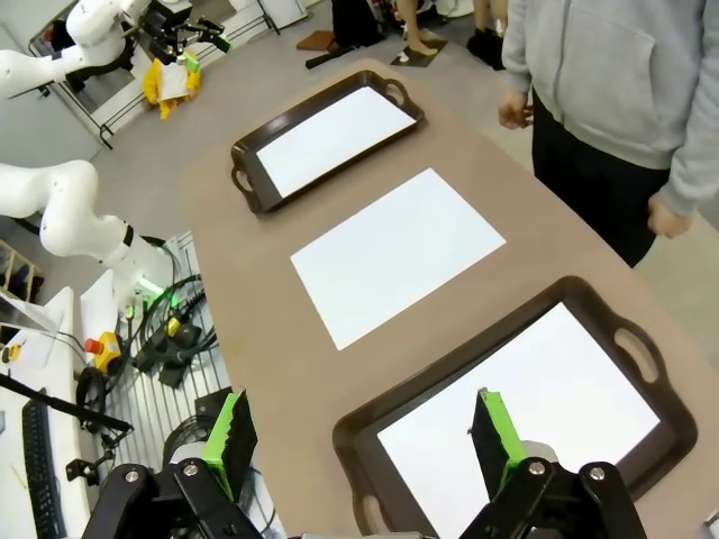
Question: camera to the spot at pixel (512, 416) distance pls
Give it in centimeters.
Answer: 45.3 centimeters

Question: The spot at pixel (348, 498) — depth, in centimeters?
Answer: 47.0 centimeters

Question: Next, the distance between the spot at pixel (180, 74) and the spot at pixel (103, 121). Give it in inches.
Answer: 43.0 inches

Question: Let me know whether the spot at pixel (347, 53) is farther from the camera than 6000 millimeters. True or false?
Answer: False

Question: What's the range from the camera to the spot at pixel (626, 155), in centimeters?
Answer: 58.0 centimeters

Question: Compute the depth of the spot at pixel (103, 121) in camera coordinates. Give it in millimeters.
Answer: 3438 millimeters

